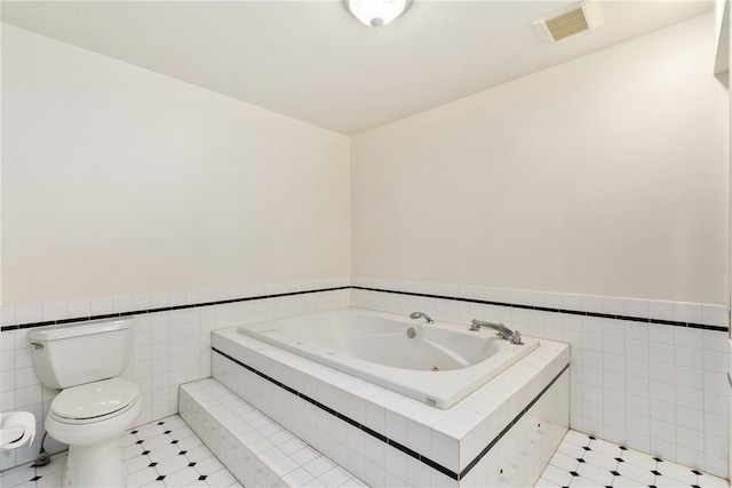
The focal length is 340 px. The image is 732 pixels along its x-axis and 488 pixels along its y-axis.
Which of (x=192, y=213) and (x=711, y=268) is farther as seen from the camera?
(x=192, y=213)

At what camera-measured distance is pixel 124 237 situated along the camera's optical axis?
215 cm

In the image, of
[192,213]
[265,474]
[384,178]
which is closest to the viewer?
[265,474]

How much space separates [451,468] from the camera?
3.82 ft

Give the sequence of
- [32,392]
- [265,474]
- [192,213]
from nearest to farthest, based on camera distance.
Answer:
[265,474]
[32,392]
[192,213]

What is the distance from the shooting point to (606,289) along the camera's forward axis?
2.02 m

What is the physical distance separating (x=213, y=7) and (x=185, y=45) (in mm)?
418

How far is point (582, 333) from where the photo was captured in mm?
2084

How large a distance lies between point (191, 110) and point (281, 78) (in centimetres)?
69

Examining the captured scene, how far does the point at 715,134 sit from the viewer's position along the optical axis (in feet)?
5.61

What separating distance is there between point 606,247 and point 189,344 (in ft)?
9.14

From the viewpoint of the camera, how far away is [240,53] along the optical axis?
2.05m

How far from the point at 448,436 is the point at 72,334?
1.97m

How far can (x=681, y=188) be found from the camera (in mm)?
1792

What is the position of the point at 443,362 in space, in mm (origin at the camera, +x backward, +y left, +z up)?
(-2346, -528, -813)

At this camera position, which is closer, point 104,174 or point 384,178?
point 104,174

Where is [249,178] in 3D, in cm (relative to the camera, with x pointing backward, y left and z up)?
(-276, 93, 53)

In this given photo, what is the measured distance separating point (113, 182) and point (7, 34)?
32.9 inches

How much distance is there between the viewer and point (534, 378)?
169 centimetres

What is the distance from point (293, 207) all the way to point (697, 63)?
2.75 meters

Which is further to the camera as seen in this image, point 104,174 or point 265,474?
point 104,174

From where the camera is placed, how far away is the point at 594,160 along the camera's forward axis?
2059 mm

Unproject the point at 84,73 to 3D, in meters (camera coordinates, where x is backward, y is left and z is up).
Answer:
(-2.00, 1.64, 0.99)
